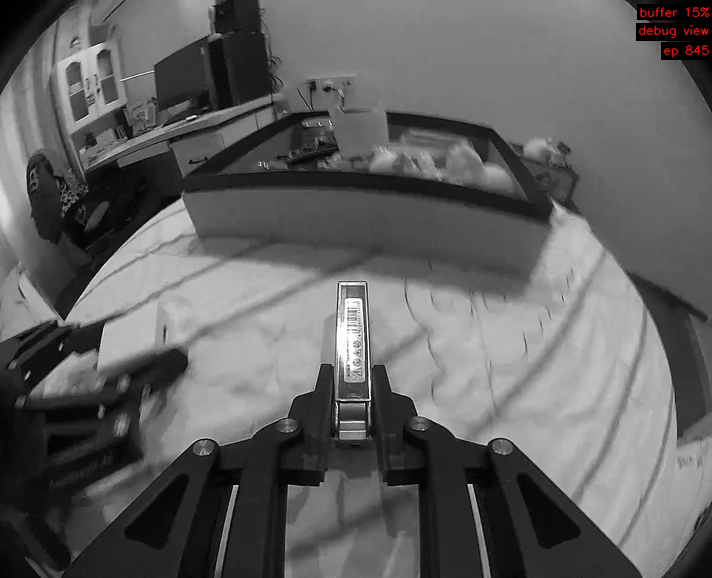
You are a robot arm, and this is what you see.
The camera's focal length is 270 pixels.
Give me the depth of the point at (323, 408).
Roughly 8.7 cm.

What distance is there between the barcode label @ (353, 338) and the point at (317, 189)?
Somewhere around 9.9 cm.

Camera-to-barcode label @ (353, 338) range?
Estimated at 11.7 cm.

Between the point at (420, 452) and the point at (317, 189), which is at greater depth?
The point at (317, 189).

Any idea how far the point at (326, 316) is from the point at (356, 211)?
~6.8 cm

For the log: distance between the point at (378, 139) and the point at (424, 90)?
About 107.7 cm.

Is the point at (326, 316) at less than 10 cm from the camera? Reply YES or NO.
NO

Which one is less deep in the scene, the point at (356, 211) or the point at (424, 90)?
The point at (356, 211), by the look of it.

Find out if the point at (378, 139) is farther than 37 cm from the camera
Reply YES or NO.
NO

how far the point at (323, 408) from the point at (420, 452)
About 3.5 cm, straight-line.

